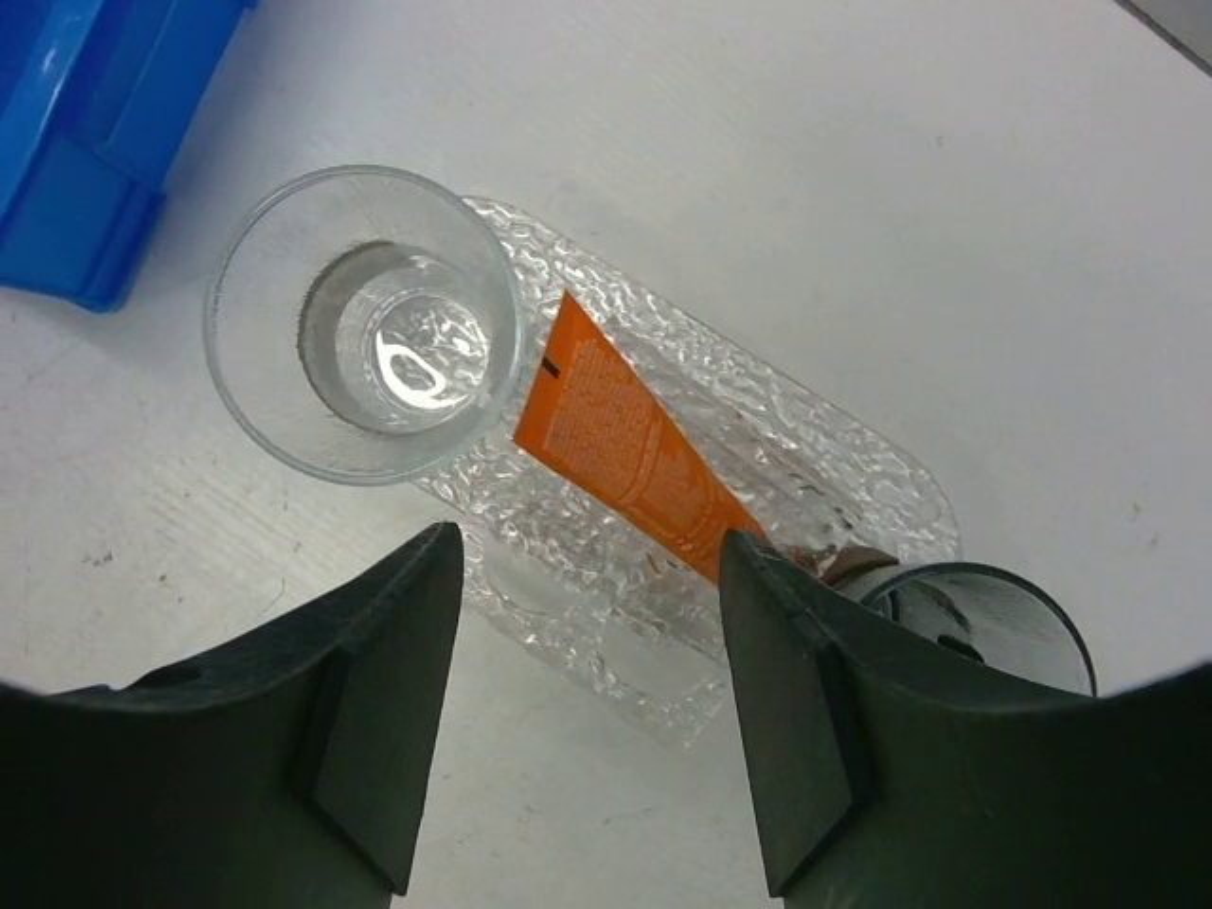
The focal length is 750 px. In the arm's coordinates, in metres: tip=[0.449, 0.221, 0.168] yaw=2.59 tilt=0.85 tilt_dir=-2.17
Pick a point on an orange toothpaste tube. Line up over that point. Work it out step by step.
Orange toothpaste tube: pixel (595, 425)
Where the gripper would land: (572, 490)
Offset right in the image ≈ 0.004 m
Offset up in the image ≈ 0.025 m
Image right, in the arm's axes = (cos(yaw), sin(yaw)) = (cos(2.59), sin(2.59)) = (-0.852, 0.524)
Image up, in the arm's axes = (-sin(yaw), cos(yaw)) = (-0.524, -0.852)
Move = offset right × image right + offset up × image up = 0.004 × (-0.852, 0.524) + 0.025 × (-0.524, -0.852) = (-0.017, -0.019) m
New position = tip + move = (0.449, 0.221) + (-0.017, -0.019) = (0.432, 0.202) m
Length of the move = √((-0.017)² + (-0.019)²) = 0.025 m
Lined up before the move (within 0.02 m)? 0.025 ≥ 0.02, so no
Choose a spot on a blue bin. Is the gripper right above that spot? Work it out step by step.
Blue bin: pixel (103, 76)
Where the gripper would land: (572, 490)
Offset right in the image ≈ -0.150 m
Offset up in the image ≈ 0.135 m
Image right, in the arm's axes = (cos(yaw), sin(yaw)) = (cos(2.59), sin(2.59)) = (-0.852, 0.524)
Image up, in the arm's axes = (-sin(yaw), cos(yaw)) = (-0.524, -0.852)
Move = offset right × image right + offset up × image up = -0.150 × (-0.852, 0.524) + 0.135 × (-0.524, -0.852) = (0.057, -0.194) m
New position = tip + move = (0.449, 0.221) + (0.057, -0.194) = (0.506, 0.027) m
Length of the move = √(0.057² + (-0.194)²) = 0.202 m
Lined up (within 0.02 m)? 0.202 ≥ 0.02, so no
